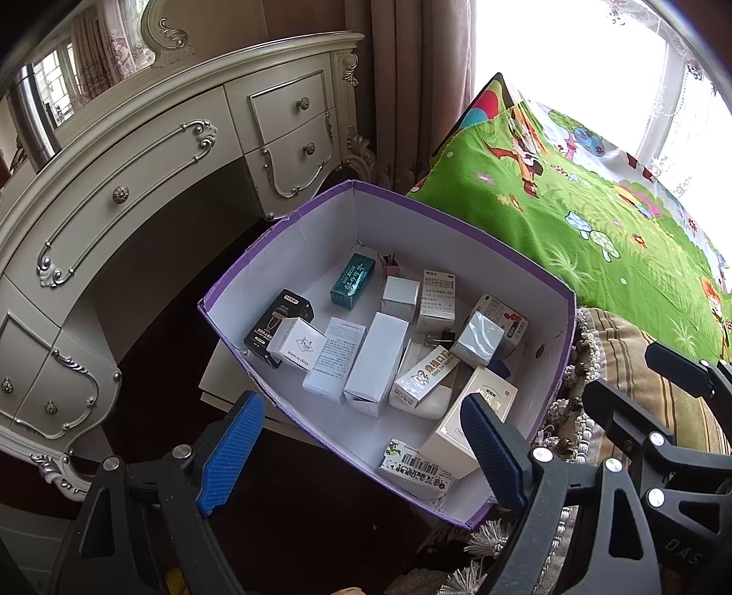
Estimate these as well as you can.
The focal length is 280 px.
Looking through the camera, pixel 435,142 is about 61.3 centimetres away.
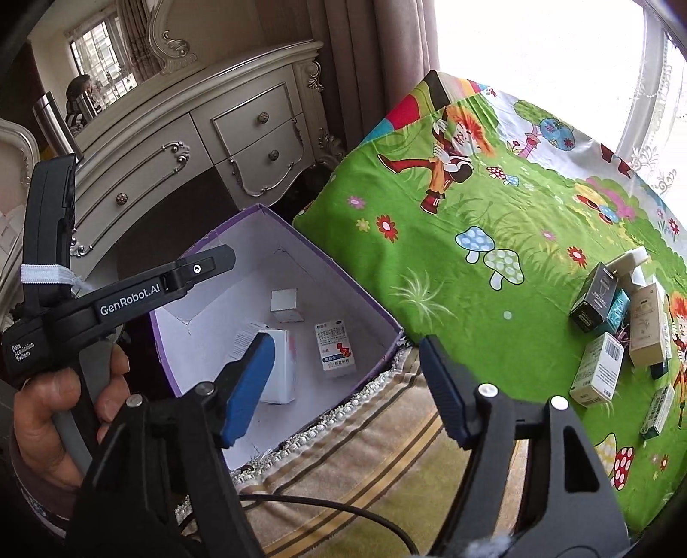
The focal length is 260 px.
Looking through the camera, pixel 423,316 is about 26.1 centimetres away.
